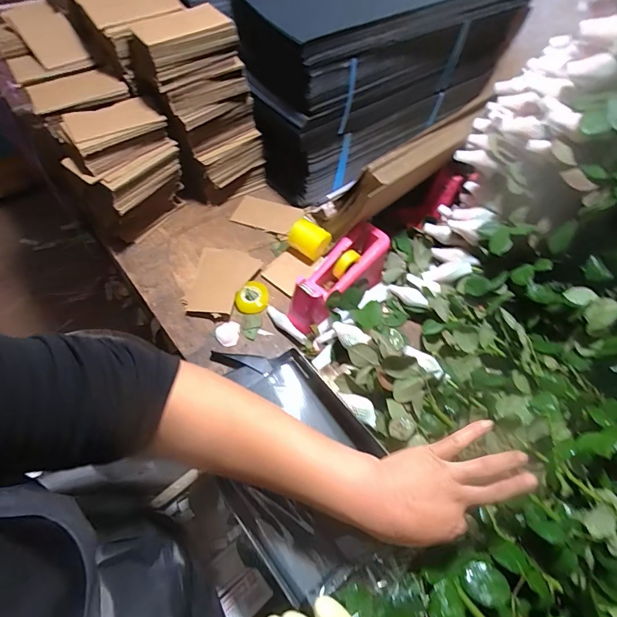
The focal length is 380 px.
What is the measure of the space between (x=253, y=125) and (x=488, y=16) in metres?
0.469

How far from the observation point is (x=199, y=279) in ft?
2.299

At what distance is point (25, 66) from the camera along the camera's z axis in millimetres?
757

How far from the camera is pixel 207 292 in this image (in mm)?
674

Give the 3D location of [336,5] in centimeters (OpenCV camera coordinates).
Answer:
(5.8, -62.2, 78.4)

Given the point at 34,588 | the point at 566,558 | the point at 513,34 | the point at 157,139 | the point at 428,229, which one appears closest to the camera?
the point at 34,588

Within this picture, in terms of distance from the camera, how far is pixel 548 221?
1.761 ft

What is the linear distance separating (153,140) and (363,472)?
593 millimetres

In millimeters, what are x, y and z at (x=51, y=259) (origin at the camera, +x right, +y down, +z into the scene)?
(-1151, -222, 1714)

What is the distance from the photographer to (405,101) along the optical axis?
74.5 cm

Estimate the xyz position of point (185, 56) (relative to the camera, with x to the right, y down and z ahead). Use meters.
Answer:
(-0.181, -0.371, 0.564)

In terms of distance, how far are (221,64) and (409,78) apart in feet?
1.113

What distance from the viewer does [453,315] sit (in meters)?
0.636

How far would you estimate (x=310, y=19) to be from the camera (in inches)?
30.75

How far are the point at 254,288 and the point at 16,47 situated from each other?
2.151ft

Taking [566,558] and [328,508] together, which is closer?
[328,508]

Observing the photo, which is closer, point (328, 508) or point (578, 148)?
point (328, 508)

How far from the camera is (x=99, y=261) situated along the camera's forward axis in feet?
5.421

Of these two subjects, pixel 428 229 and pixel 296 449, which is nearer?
pixel 296 449

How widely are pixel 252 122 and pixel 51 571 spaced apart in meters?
0.703

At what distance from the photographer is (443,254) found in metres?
0.680

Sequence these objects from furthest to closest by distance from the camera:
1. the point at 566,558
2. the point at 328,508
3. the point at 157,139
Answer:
1. the point at 157,139
2. the point at 566,558
3. the point at 328,508

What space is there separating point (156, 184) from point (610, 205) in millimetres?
667
